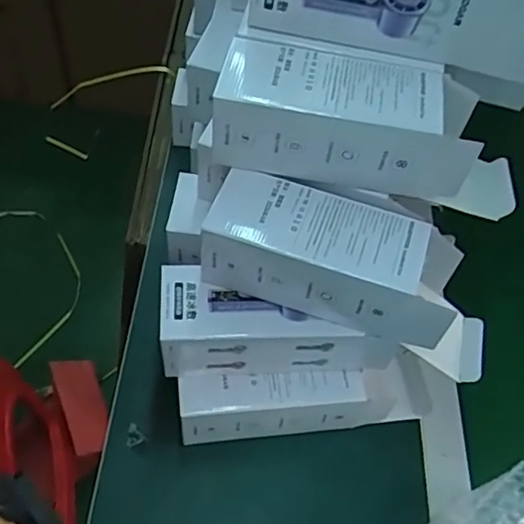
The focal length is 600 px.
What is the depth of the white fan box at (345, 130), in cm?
46.8
